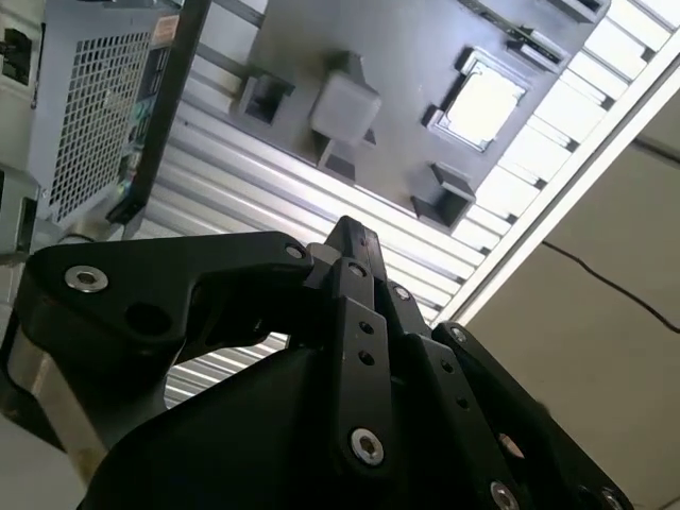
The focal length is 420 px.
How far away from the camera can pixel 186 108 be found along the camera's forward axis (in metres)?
0.343

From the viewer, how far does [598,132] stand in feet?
1.151

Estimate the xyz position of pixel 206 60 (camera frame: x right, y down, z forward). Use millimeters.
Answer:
(-103, -151, 323)

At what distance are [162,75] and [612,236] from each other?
1.429 m

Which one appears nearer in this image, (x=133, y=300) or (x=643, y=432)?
(x=133, y=300)

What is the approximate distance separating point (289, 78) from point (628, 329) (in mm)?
1690

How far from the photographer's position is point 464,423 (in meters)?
0.075

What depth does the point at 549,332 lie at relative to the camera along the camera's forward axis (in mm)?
1541

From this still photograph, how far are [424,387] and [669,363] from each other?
6.700ft

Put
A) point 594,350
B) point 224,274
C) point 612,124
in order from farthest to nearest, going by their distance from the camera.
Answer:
point 594,350 > point 612,124 > point 224,274

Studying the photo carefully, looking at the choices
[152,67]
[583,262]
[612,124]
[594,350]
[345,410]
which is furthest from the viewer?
[594,350]

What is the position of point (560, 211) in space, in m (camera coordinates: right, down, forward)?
(0.206, -0.039, 0.389)

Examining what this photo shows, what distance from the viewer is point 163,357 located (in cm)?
6.7

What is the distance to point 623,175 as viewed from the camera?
122.2cm

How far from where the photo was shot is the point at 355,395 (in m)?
0.070

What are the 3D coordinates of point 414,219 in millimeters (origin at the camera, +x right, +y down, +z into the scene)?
(71, -33, 395)

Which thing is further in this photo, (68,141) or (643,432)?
(643,432)

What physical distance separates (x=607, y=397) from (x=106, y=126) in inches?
81.12

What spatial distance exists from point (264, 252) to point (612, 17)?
0.347 m

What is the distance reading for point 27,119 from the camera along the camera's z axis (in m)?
0.178

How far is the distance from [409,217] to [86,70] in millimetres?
274

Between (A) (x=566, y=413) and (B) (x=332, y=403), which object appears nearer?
(B) (x=332, y=403)

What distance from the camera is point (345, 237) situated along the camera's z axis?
14.5 cm
